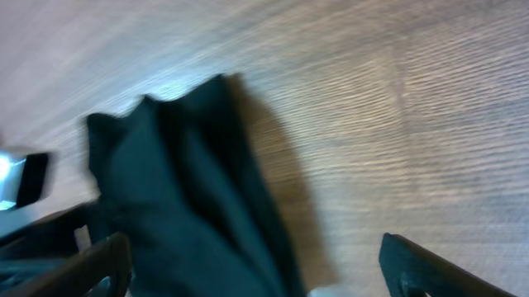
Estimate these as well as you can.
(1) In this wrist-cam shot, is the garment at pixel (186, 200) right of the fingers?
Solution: no
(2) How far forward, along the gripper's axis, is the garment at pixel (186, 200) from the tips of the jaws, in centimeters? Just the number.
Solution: 11.2
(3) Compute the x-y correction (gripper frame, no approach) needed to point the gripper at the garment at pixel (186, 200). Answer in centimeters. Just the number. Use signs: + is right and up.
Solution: (-6.3, -6.1)
